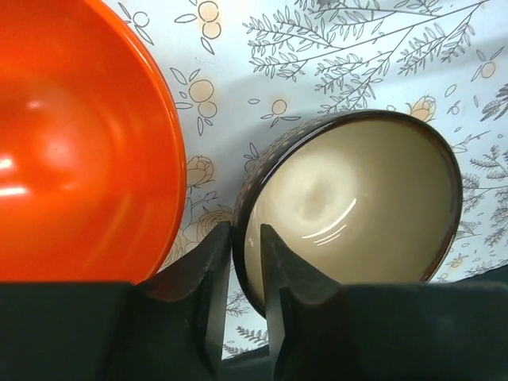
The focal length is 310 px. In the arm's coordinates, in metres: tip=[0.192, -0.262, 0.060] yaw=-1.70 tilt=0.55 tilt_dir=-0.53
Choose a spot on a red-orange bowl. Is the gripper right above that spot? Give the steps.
Red-orange bowl: at (80, 143)
Where the gripper would land: (229, 198)
Error right in the picture ≈ -0.077 m
Error up in the picture ≈ 0.038 m
Picture right, in the arm's axes = (cos(yaw), sin(yaw)) = (cos(-1.70), sin(-1.70)) = (-0.129, -0.992)
Picture up, in the arm's axes = (-sin(yaw), cos(yaw)) = (0.992, -0.129)
Move = error right × picture right + error up × picture up = -0.077 × (-0.129, -0.992) + 0.038 × (0.992, -0.129) = (0.048, 0.071) m
Goal = tip + move = (0.192, -0.262) + (0.048, 0.071) = (0.240, -0.191) m
Length of the move = √(0.048² + 0.071²) = 0.086 m
Lined up (within 0.02 m)? 0.086 ≥ 0.02, so no
